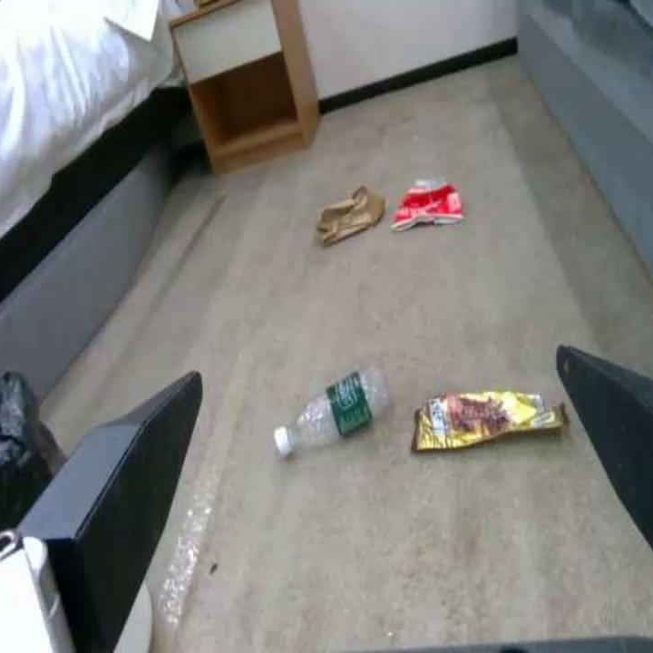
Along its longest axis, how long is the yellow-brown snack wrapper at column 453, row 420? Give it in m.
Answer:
0.199 m
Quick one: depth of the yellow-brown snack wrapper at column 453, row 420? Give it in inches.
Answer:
25.0 in
